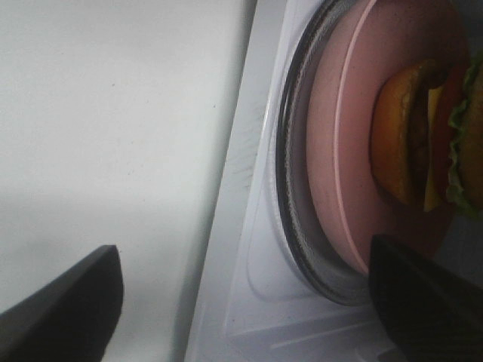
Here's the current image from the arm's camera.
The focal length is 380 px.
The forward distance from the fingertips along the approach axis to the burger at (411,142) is 0.130 m.
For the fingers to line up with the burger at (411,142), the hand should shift 0.111 m right.
